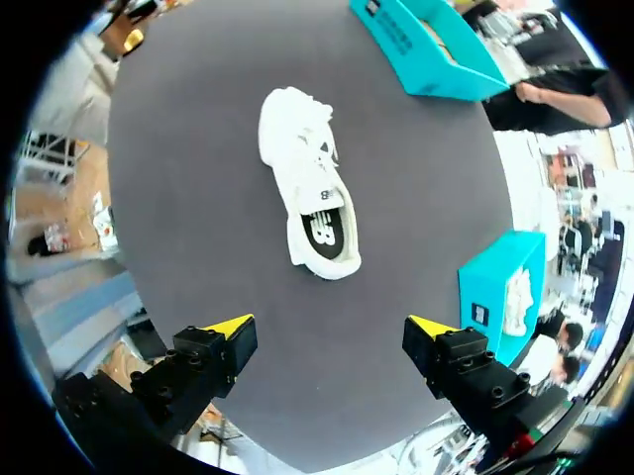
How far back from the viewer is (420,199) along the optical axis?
0.38 m

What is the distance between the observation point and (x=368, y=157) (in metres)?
0.34

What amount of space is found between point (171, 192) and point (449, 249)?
1.809 ft

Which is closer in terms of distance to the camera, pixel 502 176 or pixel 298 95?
pixel 298 95

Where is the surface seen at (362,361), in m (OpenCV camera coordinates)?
(0.064, 0.249, 0.385)

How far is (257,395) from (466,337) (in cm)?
44.2

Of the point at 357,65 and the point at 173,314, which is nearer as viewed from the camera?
the point at 173,314

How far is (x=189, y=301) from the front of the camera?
287 millimetres

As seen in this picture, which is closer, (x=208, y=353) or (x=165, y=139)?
(x=208, y=353)

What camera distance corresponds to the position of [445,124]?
37.8 cm

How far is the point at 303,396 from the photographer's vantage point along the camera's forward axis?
36.1cm

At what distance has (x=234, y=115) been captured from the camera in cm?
27.3

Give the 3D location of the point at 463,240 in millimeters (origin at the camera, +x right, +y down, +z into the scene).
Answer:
(308, -6, 419)

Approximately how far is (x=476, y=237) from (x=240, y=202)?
527 millimetres

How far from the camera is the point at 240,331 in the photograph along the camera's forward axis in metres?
0.09

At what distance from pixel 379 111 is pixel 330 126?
11.1 centimetres

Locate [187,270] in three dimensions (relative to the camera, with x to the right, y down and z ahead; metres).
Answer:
(-0.236, 0.045, 0.283)

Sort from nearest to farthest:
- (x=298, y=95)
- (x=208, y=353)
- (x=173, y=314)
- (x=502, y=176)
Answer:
(x=208, y=353) → (x=298, y=95) → (x=173, y=314) → (x=502, y=176)

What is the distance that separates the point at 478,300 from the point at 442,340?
0.43 meters

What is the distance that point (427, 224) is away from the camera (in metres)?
0.39

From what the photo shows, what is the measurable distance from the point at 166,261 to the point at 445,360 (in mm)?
382

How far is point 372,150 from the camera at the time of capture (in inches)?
13.41

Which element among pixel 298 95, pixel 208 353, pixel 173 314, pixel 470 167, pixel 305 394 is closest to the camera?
pixel 208 353
